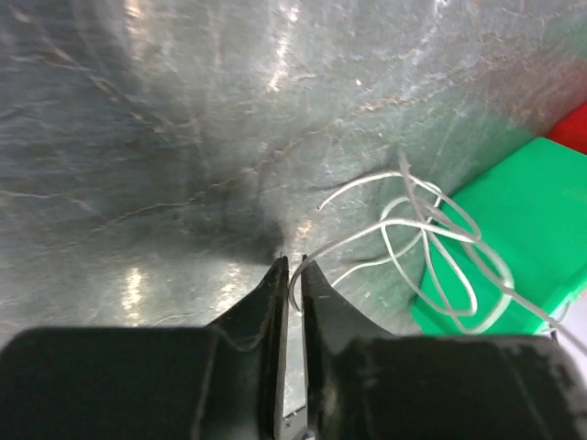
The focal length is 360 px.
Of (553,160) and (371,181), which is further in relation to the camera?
(553,160)

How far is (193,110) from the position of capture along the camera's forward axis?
0.301 ft

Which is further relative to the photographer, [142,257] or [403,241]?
[403,241]

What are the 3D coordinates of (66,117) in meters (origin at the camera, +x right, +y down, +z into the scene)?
(-0.050, -0.022, 0.076)

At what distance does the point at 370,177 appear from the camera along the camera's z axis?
15.4 centimetres

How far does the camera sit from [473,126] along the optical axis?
186mm

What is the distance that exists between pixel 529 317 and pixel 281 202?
0.153 meters

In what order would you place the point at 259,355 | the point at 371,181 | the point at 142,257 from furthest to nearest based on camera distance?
1. the point at 371,181
2. the point at 142,257
3. the point at 259,355

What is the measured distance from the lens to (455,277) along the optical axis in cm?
23.2

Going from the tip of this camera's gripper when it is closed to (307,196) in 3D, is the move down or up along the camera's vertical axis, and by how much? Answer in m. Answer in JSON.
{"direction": "up", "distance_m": 0.029}

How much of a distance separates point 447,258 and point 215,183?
0.161 metres

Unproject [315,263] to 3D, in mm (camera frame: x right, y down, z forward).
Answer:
(6, 17, 142)

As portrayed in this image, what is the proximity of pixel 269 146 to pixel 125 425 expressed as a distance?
0.307ft

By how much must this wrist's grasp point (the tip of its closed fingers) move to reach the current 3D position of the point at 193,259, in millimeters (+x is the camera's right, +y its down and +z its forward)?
(-33, -6, -27)

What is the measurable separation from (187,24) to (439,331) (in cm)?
26.9

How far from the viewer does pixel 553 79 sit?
0.695ft

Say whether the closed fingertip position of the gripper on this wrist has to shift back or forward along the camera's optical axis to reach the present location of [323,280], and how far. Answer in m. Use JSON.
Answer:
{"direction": "back", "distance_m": 0.032}

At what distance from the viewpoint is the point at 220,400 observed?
4.5 cm

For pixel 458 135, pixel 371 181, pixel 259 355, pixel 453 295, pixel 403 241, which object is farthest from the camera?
pixel 453 295

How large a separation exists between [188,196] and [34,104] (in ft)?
0.143

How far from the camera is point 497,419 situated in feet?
0.094

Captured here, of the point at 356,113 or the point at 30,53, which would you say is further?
the point at 356,113

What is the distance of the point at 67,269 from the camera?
0.315ft

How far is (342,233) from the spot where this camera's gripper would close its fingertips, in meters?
0.033

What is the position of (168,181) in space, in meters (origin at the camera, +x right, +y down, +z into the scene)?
(-0.036, -0.011, 0.099)

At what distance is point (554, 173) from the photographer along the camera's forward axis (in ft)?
0.710

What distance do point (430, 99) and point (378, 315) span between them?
170mm
